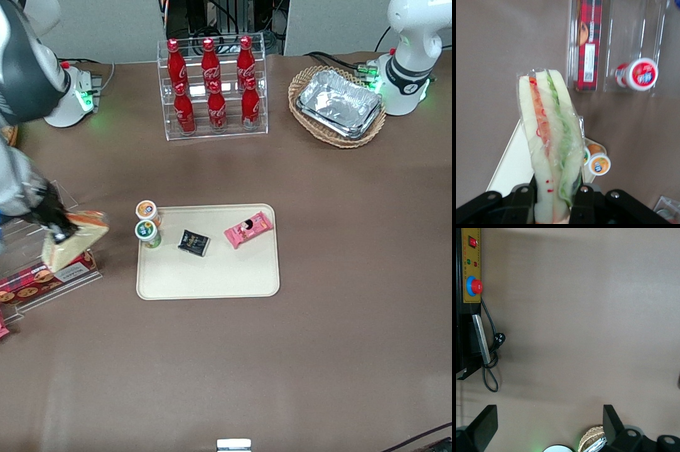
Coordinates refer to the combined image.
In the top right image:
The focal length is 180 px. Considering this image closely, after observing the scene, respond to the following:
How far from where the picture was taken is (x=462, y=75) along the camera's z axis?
0.46 meters

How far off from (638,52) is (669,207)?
0.50 m

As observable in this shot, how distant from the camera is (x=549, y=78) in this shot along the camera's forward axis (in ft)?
0.55

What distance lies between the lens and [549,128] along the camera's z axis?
140mm

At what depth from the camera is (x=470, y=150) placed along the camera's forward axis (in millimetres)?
493

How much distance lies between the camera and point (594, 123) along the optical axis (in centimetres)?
49.9

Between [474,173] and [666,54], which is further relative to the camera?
[474,173]

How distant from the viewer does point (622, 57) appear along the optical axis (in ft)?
1.53

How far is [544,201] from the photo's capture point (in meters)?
0.12

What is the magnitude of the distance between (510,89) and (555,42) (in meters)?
0.17

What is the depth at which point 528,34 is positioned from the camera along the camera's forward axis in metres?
0.45

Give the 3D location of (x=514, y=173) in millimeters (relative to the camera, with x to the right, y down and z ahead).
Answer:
(-150, 174, 509)

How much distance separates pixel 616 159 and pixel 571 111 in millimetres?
420

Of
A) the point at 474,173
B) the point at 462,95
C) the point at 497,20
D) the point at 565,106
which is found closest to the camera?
the point at 565,106

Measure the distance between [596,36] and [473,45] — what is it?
0.30m

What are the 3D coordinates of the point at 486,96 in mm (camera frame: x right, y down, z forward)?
(-213, -41, 470)

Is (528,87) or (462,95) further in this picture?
(462,95)

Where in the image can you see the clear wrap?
[553,140]
